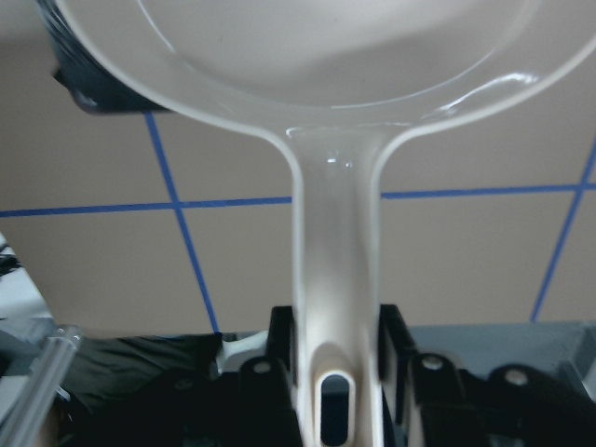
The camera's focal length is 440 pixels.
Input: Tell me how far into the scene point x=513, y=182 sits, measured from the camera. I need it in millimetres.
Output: 496 millimetres
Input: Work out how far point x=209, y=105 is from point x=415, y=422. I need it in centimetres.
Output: 13.7 centimetres
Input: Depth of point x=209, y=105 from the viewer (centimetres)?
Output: 17.5 centimetres
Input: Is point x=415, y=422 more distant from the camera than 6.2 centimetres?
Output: yes
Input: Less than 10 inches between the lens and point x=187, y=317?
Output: no
